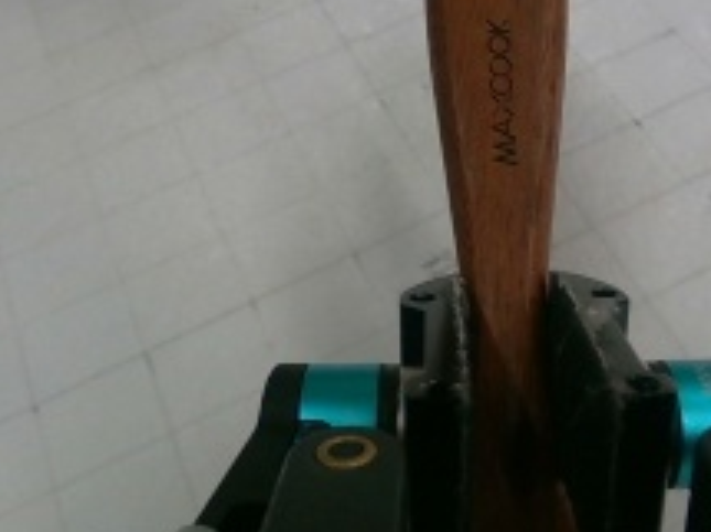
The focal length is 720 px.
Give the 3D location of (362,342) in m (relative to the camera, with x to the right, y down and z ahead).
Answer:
(0.002, 0.015, 0.145)

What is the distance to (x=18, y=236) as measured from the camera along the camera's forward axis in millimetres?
177

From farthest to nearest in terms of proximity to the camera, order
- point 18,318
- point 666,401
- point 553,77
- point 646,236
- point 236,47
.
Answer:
point 236,47
point 18,318
point 646,236
point 553,77
point 666,401

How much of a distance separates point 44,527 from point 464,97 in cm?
11.0

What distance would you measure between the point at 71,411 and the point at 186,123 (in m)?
0.075

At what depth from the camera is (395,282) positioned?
5.93 inches

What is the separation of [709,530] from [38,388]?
135mm

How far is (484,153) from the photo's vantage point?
0.094 metres

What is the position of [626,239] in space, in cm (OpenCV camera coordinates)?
(5.6, -0.6, 14.5)

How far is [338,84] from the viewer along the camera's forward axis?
0.598 ft

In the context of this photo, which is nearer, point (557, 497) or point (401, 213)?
point (557, 497)

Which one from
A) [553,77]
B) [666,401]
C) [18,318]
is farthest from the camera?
[18,318]

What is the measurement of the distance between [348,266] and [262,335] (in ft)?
0.076

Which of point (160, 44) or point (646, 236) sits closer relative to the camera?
point (646, 236)

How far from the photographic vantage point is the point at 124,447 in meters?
0.144

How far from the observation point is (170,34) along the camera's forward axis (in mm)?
203

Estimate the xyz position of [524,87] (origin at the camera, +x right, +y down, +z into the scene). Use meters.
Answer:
(0.023, -0.024, 0.096)

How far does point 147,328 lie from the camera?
15.7 centimetres

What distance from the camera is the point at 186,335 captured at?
154 mm

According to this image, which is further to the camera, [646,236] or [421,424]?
[646,236]

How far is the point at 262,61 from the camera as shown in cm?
19.1

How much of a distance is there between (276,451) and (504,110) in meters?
0.053

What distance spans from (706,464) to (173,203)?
0.137m
